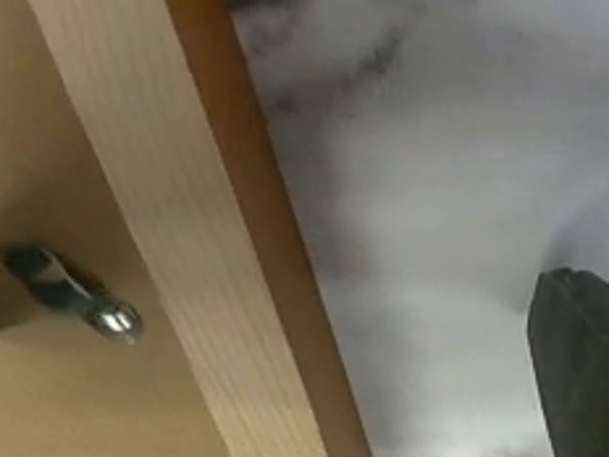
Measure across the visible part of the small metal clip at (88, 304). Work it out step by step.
Physical span ≈ 2.5 cm
Endpoints: (3, 248), (139, 338)
Span in the image = √((139 - 3)² + (338 - 248)²) = 163 px
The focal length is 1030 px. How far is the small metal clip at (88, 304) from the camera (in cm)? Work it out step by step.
Depth = focal length · physical span / span in the image = 1030 · 2.5 / 163 = 15.8 cm
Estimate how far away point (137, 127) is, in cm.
12.1
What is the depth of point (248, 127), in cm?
13.3
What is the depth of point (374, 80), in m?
0.135
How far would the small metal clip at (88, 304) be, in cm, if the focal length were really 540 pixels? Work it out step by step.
Depth = focal length · physical span / span in the image = 540 · 2.5 / 163 = 8.3 cm
